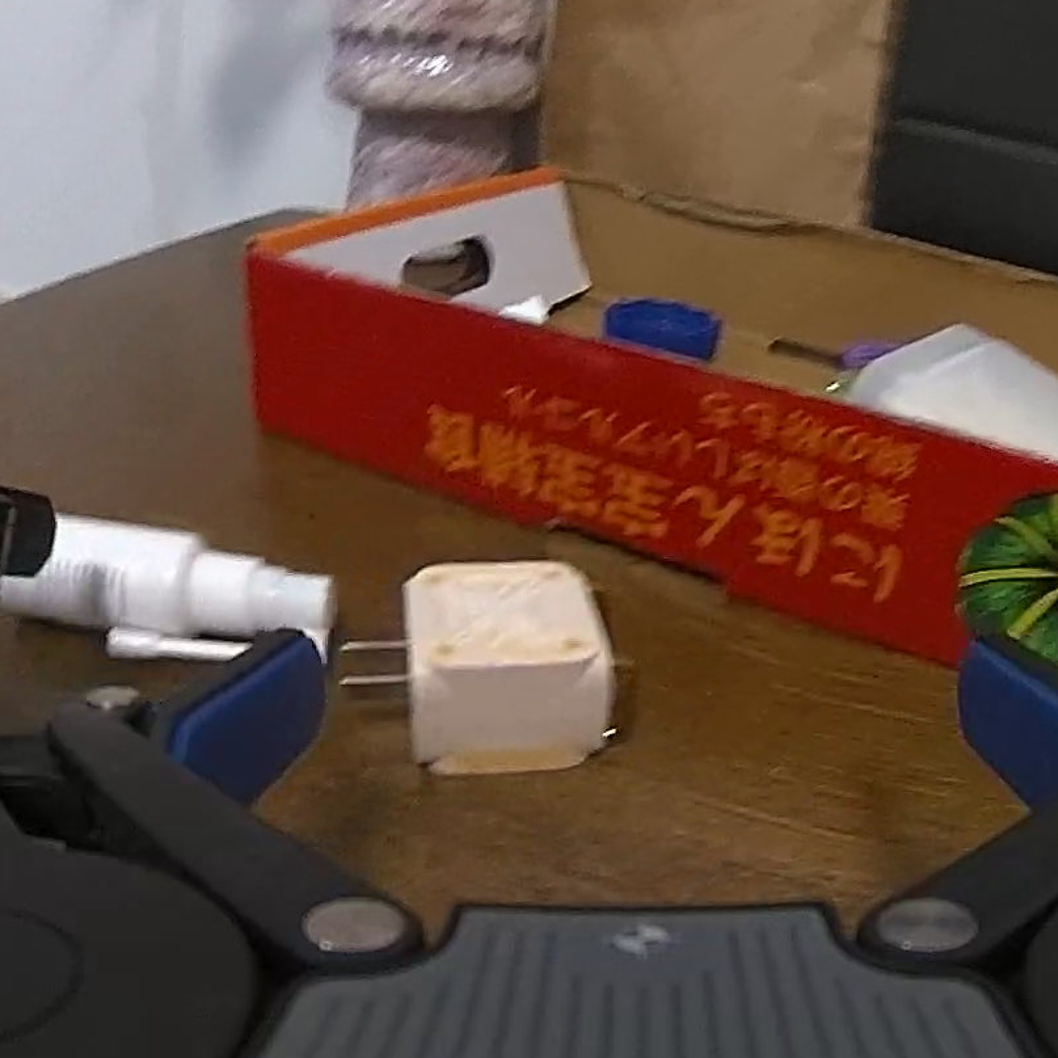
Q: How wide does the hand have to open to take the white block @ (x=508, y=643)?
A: About 4.3 cm
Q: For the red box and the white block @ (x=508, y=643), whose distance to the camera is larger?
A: The red box
